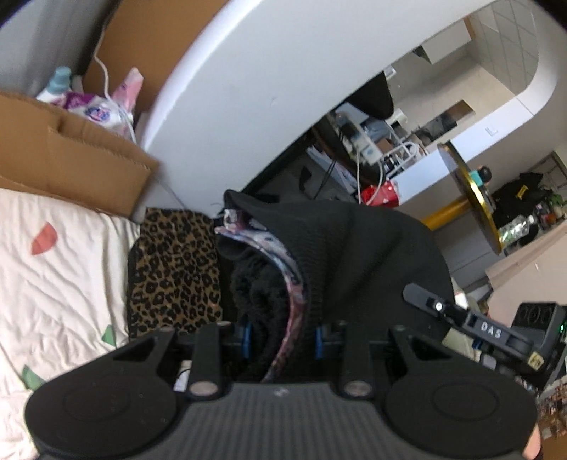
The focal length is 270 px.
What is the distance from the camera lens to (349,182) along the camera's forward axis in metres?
0.875

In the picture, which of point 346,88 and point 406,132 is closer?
point 346,88

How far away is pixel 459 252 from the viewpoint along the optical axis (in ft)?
8.265

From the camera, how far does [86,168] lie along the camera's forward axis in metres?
0.372

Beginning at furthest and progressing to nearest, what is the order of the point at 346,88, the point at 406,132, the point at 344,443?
the point at 406,132 → the point at 346,88 → the point at 344,443

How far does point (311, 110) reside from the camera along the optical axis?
43.1 centimetres

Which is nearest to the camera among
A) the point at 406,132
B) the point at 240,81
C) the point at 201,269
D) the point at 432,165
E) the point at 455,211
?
the point at 240,81

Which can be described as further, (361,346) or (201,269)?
(201,269)

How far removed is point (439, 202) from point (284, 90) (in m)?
1.712

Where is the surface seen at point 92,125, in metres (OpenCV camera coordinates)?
(-0.344, -0.221, 0.340)

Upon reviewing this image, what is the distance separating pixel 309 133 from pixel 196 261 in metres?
0.424

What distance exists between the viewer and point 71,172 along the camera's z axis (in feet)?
1.218

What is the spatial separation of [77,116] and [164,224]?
29.7cm

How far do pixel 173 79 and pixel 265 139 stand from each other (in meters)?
0.277

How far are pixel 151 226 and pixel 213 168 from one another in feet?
0.577

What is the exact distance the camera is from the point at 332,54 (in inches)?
13.15

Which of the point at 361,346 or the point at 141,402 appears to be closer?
the point at 141,402

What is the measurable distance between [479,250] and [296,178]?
8.923 ft

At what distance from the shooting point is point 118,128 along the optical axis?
0.389 meters

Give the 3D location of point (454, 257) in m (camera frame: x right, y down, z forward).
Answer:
(1.996, 0.115, 2.558)

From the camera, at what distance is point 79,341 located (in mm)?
339

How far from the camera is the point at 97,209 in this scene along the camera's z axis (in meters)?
0.480

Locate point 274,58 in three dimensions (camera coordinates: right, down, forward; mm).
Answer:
(-12, -293, 328)
